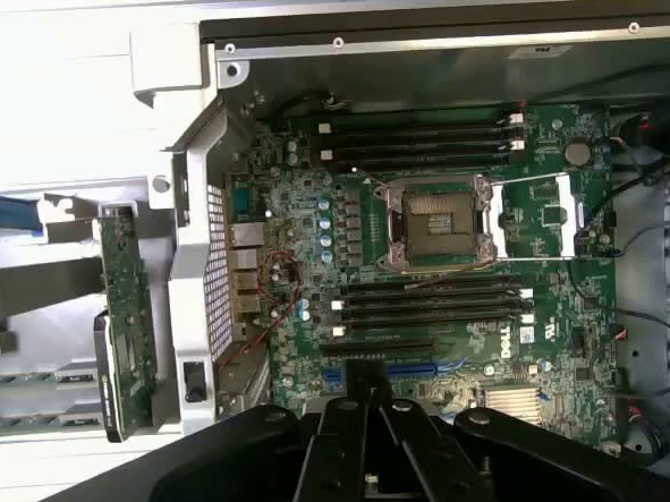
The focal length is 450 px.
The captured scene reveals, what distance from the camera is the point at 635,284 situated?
0.380 metres

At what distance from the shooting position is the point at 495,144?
35.4 cm

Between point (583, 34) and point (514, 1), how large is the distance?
207 millimetres

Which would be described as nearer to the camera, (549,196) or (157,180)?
(157,180)

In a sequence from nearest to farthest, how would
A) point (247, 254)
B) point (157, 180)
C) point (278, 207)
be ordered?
point (157, 180), point (247, 254), point (278, 207)

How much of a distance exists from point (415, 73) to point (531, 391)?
0.869 feet

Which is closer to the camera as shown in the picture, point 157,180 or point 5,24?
point 157,180

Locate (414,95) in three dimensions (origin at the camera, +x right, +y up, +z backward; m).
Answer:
(0.057, 0.113, -0.323)

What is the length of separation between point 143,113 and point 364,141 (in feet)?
0.612

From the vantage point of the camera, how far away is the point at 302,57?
0.674 ft

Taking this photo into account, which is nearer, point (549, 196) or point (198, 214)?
point (198, 214)

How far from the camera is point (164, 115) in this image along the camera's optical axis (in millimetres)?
206

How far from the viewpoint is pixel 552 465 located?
0.088m

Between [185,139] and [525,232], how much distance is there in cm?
27.4

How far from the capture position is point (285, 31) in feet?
0.663

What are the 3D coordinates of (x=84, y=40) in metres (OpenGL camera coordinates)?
(-0.210, 0.177, -0.366)

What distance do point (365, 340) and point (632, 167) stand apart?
264 mm

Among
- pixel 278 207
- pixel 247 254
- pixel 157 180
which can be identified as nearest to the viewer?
pixel 157 180

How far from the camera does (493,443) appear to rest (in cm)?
9.7

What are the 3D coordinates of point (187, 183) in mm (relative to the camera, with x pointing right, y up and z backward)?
(-74, 34, -222)

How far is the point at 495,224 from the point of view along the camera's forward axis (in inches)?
13.72

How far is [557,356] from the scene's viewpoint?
0.367 meters

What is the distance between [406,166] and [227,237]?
15.0 centimetres
